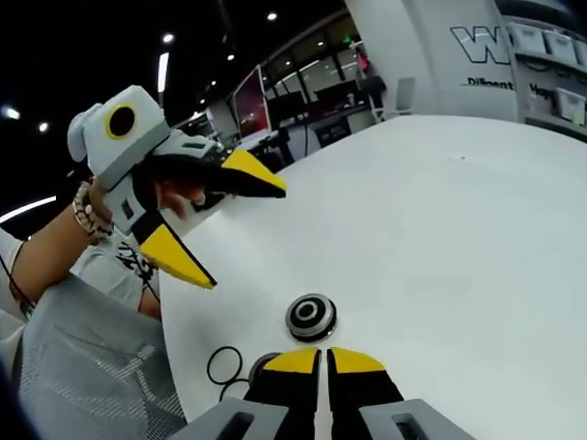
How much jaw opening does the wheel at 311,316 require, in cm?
My estimate is 4 centimeters.
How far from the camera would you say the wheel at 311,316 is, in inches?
It's about 7 inches away.
